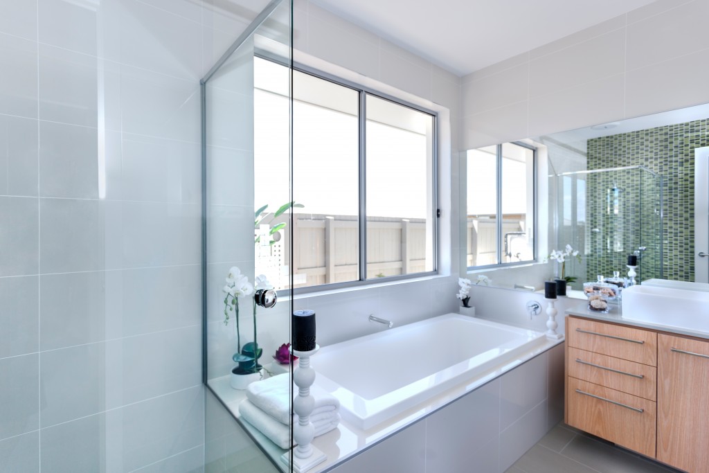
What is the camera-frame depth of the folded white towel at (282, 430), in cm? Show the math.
Opposite edges: (238, 412), (339, 420)
Physical size parallel to the image plane ≈ 34.5 cm
Apparent size = √((339 − 238)² + (420 − 412)²) = 101 px
Focal length ≈ 350 px
Distance from the camera = focal length × physical size / apparent size = 350 × 34.5 / 101 = 119.6 cm
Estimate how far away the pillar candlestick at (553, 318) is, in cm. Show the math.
Opposite edges: (553, 298), (553, 338)
Physical size parallel to the image plane ≈ 28.5 cm
Apparent size = 338 − 298 = 40 px
Distance from the camera = focal length × physical size / apparent size = 350 × 28.5 / 40 = 249.4 cm
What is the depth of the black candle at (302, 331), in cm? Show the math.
Opposite edges: (304, 310), (304, 352)
Physical size parallel to the image plane ≈ 14.0 cm
Apparent size = 352 − 310 = 42 px
Distance from the camera = focal length × physical size / apparent size = 350 × 14.0 / 42 = 116.7 cm
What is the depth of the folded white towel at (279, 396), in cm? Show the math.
Opposite edges: (246, 391), (339, 406)
Physical size parallel to the image plane ≈ 31.9 cm
Apparent size = √((339 − 246)² + (406 − 391)²) = 94 px
Distance from the camera = focal length × physical size / apparent size = 350 × 31.9 / 94 = 118.8 cm
